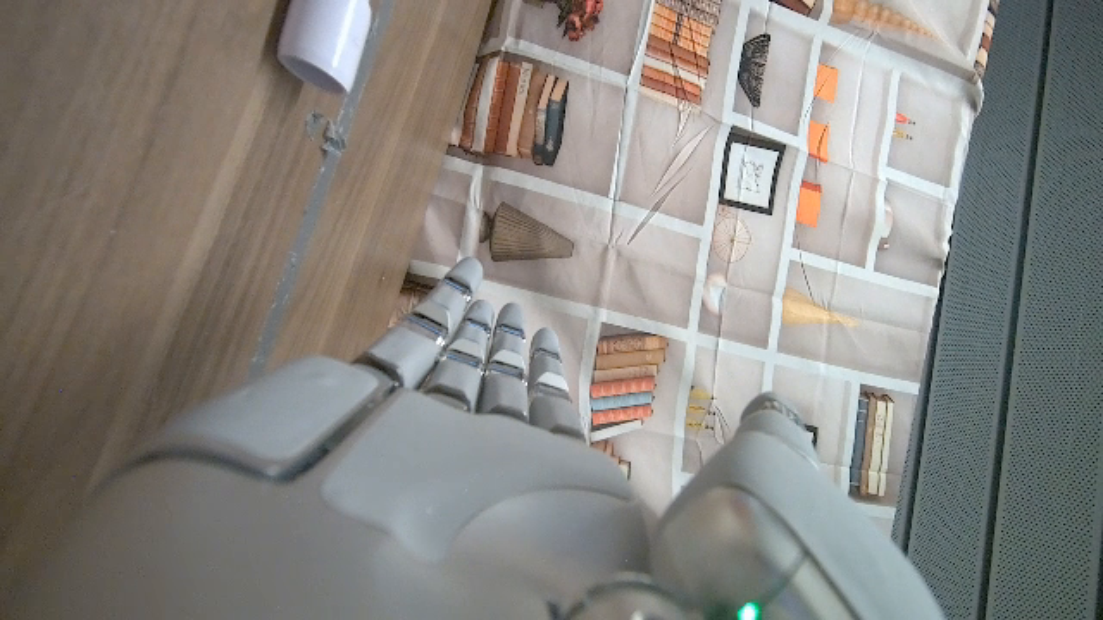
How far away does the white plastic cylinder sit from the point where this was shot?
18.6 centimeters
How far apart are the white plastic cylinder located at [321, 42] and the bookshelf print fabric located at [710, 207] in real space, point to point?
53.4 centimeters
